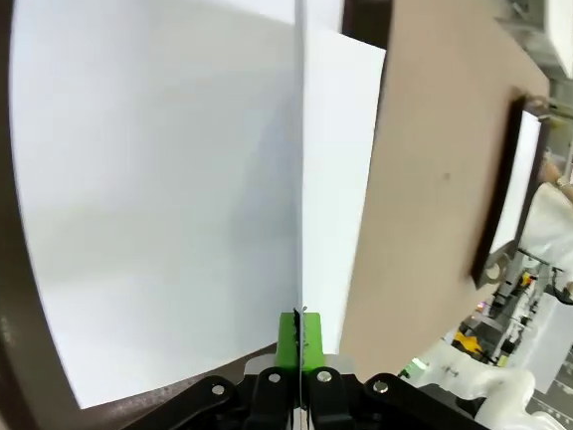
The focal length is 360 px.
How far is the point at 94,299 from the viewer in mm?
190

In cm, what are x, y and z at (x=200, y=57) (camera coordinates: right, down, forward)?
(-4.8, -8.9, 18.5)

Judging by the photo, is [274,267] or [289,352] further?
[274,267]

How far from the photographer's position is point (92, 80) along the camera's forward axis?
152 mm

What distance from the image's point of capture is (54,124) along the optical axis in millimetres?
147

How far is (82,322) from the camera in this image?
0.19m

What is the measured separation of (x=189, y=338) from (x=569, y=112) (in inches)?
188.83

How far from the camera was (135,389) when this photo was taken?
229mm

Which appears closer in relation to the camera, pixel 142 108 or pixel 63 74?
pixel 63 74

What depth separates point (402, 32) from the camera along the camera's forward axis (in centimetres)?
29.1

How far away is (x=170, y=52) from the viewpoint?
0.17 m

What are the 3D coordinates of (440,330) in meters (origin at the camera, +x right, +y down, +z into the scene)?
(0.308, 0.231, 0.648)

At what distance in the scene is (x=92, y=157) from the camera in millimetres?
166

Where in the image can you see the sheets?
[152,181]

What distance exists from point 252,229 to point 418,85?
0.741 feet

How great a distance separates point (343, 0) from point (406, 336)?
0.49 metres

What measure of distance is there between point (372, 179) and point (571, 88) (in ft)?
16.23

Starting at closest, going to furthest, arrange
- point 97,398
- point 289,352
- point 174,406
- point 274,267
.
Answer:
point 174,406
point 289,352
point 97,398
point 274,267
